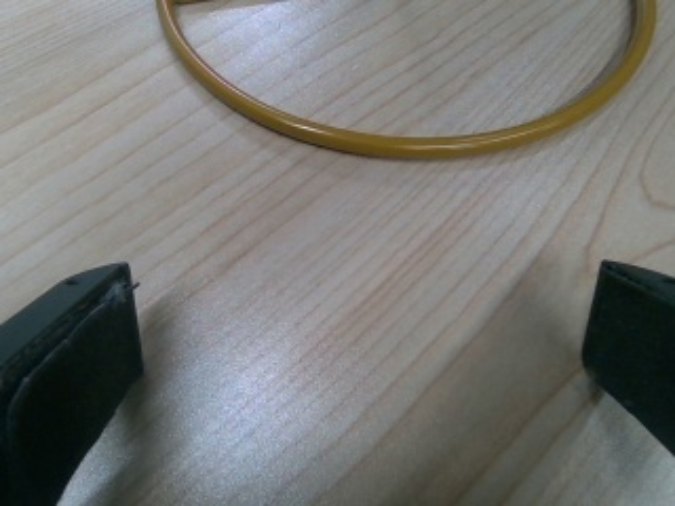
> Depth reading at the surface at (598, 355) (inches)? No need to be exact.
3
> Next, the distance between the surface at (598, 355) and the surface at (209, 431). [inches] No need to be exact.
3
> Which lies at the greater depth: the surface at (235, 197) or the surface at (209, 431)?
surface at (235, 197)
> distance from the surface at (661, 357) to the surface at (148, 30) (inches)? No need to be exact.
6
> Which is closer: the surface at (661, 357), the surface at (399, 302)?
surface at (661, 357)
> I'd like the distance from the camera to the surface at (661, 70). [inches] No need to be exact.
5
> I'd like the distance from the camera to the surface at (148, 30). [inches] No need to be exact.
5
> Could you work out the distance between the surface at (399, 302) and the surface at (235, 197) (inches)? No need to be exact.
2
